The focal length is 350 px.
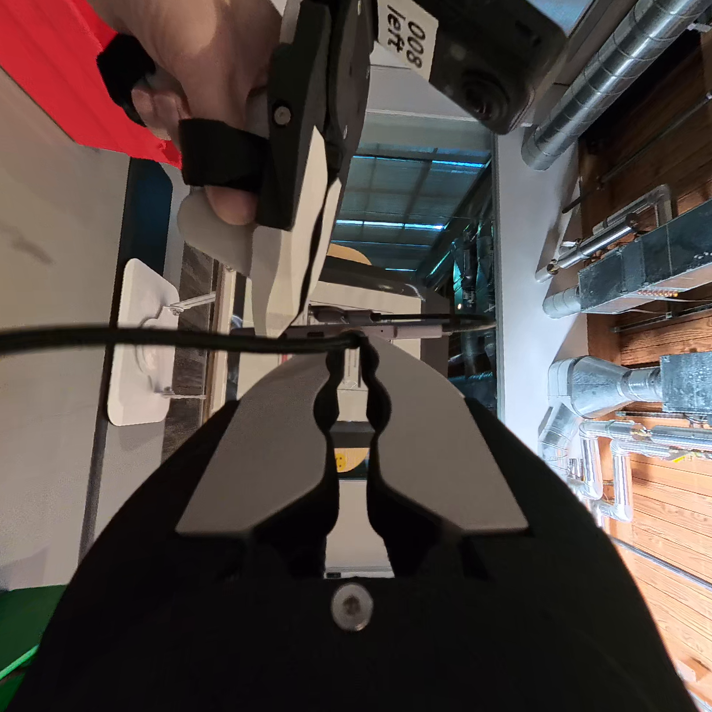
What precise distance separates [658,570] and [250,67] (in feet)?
12.270

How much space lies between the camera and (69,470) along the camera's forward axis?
1.246 feet

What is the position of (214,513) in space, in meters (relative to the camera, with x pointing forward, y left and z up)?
(0.067, 0.027, -0.030)

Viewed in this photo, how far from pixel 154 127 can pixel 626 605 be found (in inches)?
9.12

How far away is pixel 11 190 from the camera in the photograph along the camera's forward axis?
0.988ft

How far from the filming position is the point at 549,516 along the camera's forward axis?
66 mm

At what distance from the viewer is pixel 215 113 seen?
13.7cm

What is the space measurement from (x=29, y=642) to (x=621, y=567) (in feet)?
1.119

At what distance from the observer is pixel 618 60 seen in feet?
7.316

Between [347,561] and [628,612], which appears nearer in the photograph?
[628,612]

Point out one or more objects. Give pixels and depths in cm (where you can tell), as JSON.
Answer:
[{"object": "black cable", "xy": [119, 336]}, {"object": "red bin", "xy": [27, 30], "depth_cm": 25.2}, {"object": "thin hub", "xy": [392, 332]}]

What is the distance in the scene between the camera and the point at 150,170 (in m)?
0.520

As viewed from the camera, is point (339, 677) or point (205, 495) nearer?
point (339, 677)

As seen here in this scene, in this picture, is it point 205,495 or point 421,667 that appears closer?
point 421,667

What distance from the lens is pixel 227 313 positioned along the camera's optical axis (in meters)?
0.453

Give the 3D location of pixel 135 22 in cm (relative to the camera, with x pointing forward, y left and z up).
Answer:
(12.9, 7.9, 12.0)

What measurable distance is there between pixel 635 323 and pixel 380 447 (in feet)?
11.801

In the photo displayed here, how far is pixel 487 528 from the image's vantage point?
6.4 centimetres
